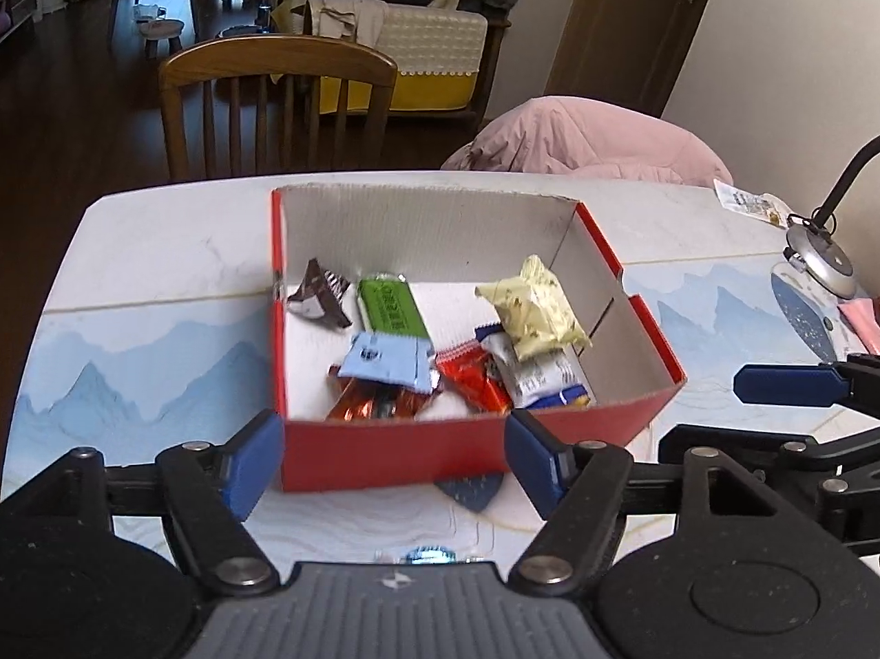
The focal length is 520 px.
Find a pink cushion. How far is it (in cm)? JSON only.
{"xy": [580, 141], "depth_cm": 86.9}
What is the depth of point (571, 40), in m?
2.118
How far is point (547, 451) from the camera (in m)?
0.106
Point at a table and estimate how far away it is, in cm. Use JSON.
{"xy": [140, 361], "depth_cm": 39.3}
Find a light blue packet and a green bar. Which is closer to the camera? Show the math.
Light blue packet: pixel (388, 361), depth ≈ 33.9 cm
Green bar: pixel (391, 309), depth ≈ 43.8 cm
Comparison: 33.9 < 43.8
Closer to the camera: light blue packet
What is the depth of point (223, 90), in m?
2.430
